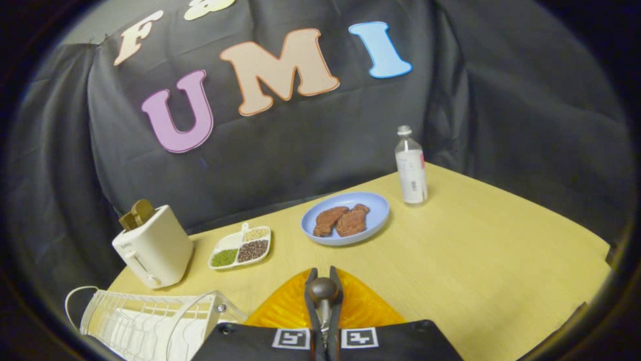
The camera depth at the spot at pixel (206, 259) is 0.44 meters.
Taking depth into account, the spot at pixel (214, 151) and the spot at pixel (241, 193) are 0.20 meters apart.
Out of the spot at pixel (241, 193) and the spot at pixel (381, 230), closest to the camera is the spot at pixel (381, 230).
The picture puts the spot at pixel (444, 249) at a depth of 0.28 meters.
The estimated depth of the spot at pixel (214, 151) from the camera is 0.67 meters.
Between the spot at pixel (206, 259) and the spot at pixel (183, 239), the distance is 0.10 meters.
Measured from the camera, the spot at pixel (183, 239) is 0.47 meters away.
